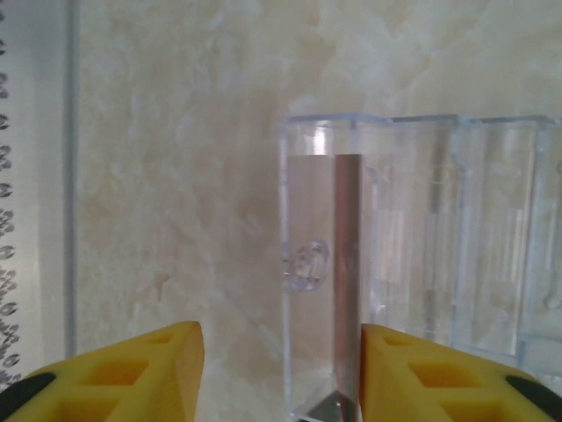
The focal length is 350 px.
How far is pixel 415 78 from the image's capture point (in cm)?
17.2

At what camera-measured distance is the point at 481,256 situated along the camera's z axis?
0.170 metres

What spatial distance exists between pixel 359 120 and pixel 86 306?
1.037 feet

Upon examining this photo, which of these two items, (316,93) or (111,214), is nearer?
(316,93)

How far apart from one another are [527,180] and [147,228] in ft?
0.838

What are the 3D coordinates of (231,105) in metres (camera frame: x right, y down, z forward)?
(-0.029, -0.071, 0.225)

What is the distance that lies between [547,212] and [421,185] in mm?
55

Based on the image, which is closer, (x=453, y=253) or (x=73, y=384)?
(x=73, y=384)

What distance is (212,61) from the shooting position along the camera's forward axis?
0.227 meters

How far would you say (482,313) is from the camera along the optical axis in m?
0.173

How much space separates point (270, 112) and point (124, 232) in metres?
0.172

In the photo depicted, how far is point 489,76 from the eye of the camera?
0.157m

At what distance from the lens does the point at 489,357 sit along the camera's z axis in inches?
6.88

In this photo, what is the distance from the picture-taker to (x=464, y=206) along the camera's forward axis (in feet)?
0.558

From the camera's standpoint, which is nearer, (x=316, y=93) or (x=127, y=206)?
(x=316, y=93)

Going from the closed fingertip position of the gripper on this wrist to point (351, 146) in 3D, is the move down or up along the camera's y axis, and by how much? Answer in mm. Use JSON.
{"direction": "up", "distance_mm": 72}

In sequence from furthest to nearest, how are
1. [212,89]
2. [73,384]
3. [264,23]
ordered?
[212,89] > [264,23] > [73,384]

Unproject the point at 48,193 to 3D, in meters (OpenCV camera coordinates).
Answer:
(-0.224, -0.020, 0.338)

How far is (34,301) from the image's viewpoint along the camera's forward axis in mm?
353

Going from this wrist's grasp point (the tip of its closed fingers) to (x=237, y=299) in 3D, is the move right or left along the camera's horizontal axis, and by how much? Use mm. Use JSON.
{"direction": "left", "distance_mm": 28}

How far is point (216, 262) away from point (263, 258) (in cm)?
4.1

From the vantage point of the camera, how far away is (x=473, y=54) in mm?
158

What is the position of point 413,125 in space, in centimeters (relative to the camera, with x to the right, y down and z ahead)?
(7.0, -4.5, 17.6)

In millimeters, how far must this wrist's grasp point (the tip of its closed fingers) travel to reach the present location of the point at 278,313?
143

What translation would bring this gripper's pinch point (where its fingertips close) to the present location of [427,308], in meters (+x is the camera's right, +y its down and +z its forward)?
(0.081, 0.017, 0.092)

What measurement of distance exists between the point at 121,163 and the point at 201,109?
0.095 meters

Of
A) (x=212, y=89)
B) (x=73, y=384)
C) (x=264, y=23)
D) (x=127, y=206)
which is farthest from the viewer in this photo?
(x=127, y=206)
